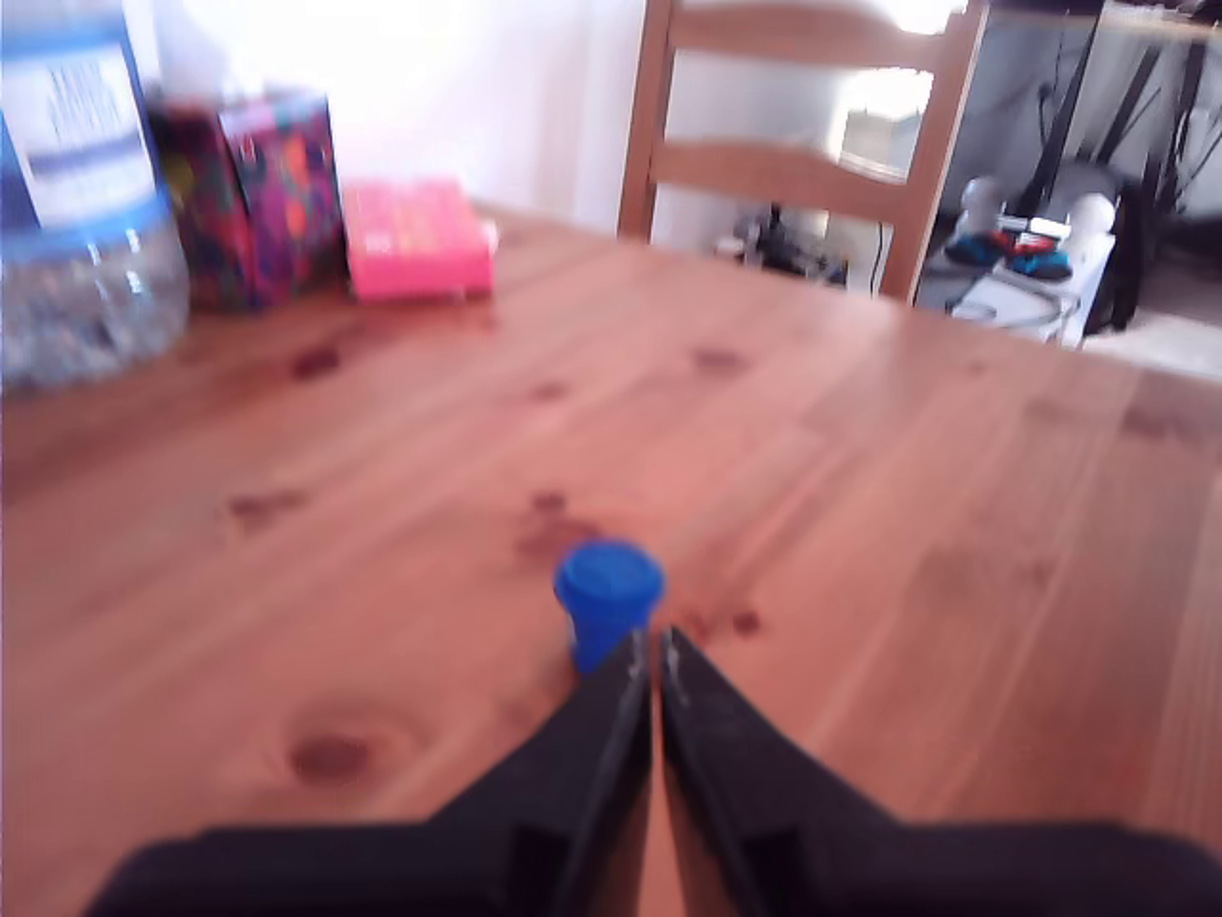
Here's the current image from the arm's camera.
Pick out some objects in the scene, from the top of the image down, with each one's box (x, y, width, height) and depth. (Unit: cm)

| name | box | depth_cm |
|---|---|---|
| wooden chair | [619, 0, 366, 302] | 84.1 |
| clear plastic water bottle | [0, 0, 189, 392] | 43.7 |
| colorful patterned box | [151, 92, 193, 219] | 50.9 |
| pink box | [342, 180, 151, 120] | 56.9 |
| blue plastic cap | [556, 541, 108, 131] | 27.1 |

